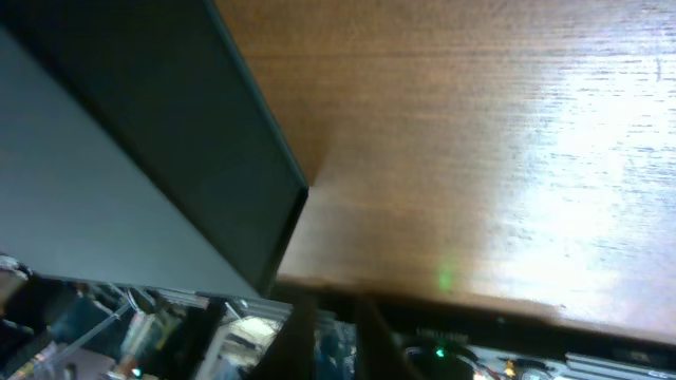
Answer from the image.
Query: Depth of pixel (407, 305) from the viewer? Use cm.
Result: Roughly 32.9 centimetres from the viewpoint.
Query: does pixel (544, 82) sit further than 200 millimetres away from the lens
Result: No.
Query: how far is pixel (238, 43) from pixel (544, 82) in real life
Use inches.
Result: My estimate is 5.5 inches.
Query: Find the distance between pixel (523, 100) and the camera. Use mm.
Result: Somewhere near 152 millimetres.
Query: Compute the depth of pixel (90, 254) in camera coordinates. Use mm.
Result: Somewhere near 191 millimetres.
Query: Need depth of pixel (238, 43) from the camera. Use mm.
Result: Close to 167 millimetres.
